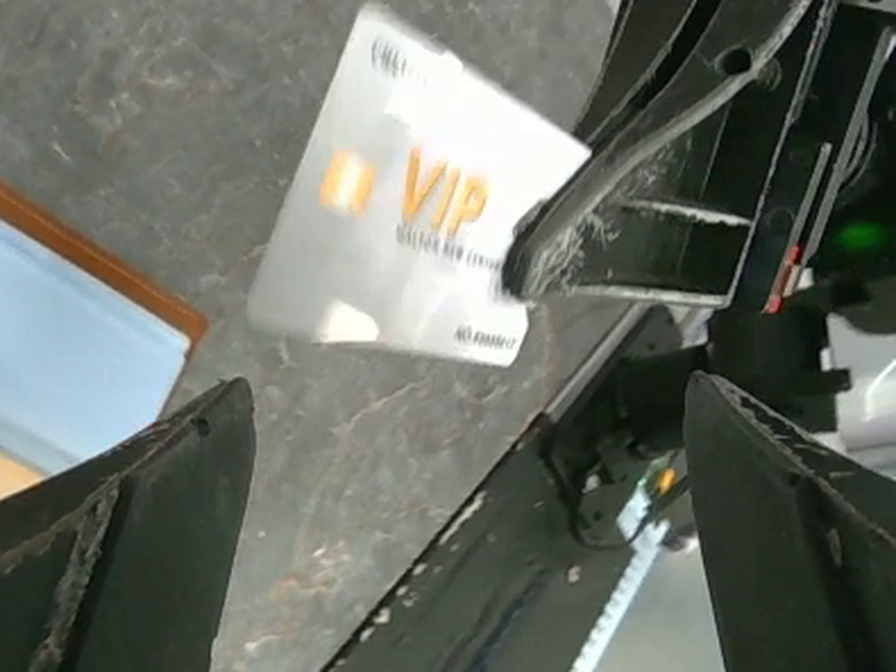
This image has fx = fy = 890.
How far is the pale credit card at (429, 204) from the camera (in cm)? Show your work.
Real span ≈ 5.3 cm
Endpoints: (375, 343), (480, 75)
Apparent span = √((480 − 375)² + (343 − 75)²) = 288 px
Distance = focal length × real span / apparent span = 890 × 5.3 / 288 = 16.4 cm
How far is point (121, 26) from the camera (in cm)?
38.7
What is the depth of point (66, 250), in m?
0.33
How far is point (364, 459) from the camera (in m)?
0.42
